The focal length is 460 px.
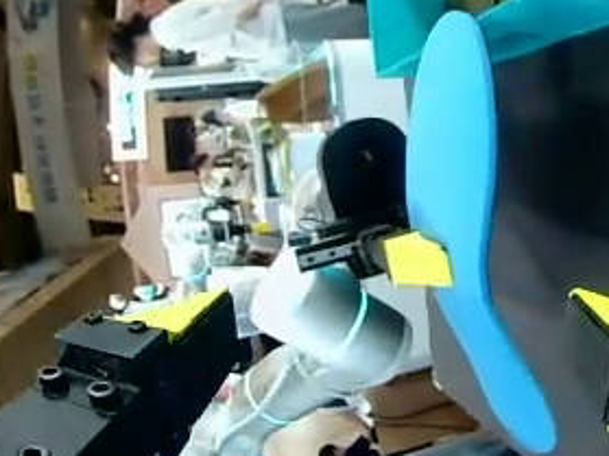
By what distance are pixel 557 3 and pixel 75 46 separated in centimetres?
696.2

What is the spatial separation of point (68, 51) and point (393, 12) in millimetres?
6662

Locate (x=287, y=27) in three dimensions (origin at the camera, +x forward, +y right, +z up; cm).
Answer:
(174.8, -9.2, 80.7)

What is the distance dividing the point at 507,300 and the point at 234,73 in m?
2.387

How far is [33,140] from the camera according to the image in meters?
6.206

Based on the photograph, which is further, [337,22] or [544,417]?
[337,22]

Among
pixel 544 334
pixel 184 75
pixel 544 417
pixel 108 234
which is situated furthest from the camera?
pixel 108 234

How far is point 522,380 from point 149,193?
21.605 ft

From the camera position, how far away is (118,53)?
181.0cm

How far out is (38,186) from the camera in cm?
653.1

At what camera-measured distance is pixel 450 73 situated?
0.207 meters

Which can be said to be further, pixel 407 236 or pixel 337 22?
pixel 337 22

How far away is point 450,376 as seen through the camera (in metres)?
0.891

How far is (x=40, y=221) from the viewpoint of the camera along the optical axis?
6792mm

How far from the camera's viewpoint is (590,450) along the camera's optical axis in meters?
0.482

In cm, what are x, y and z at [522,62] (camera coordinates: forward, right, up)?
(50.5, 27.4, 20.6)

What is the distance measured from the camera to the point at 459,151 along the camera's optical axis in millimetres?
201

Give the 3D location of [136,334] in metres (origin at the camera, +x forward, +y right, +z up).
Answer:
(0.084, -0.033, -0.022)

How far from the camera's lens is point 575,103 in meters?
0.430

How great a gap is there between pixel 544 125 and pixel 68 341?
21.60 inches

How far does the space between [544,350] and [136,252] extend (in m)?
6.692

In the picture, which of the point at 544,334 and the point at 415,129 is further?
the point at 544,334

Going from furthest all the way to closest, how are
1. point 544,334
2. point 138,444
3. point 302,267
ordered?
point 544,334 → point 302,267 → point 138,444
